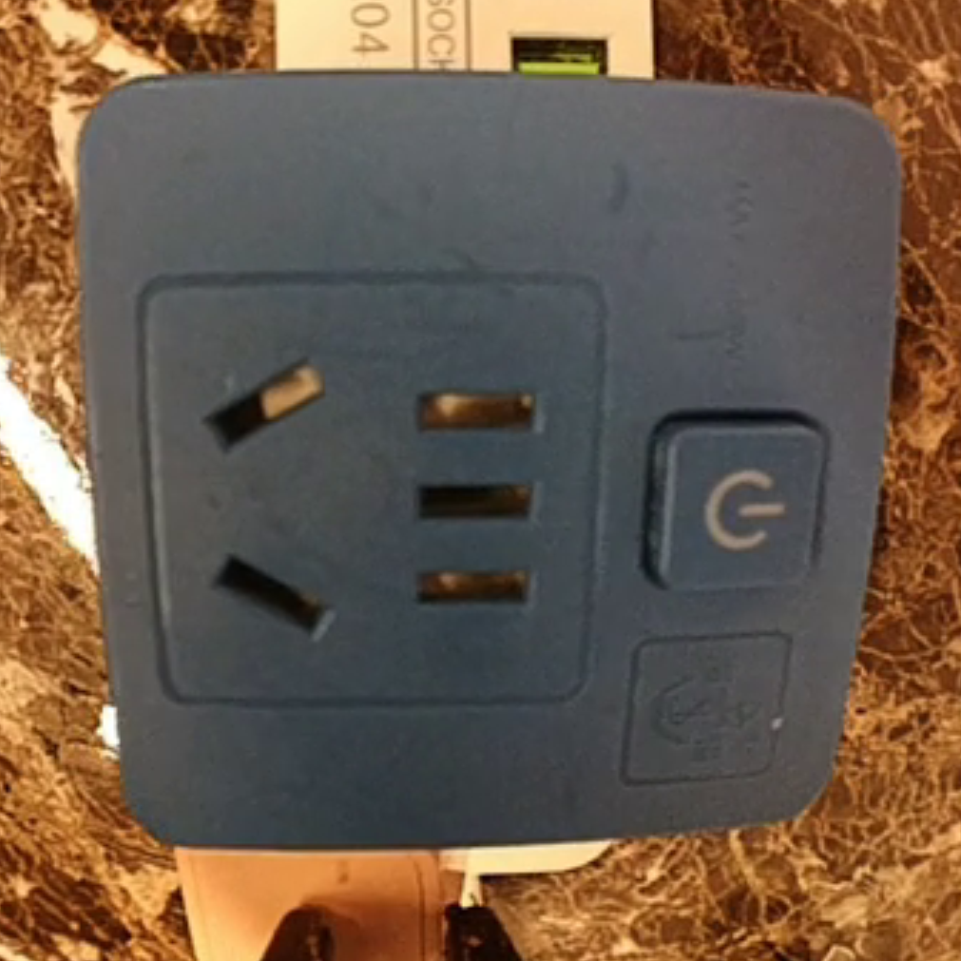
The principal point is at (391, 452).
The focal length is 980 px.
Operator: hey, could you tell me where the blue socket adapter is compared to the gripper's fingertips? i'd like x, y, z in inches, with the camera's axes being x right, y down, z forward.
Robot: (0.2, -2.2, -1.2)
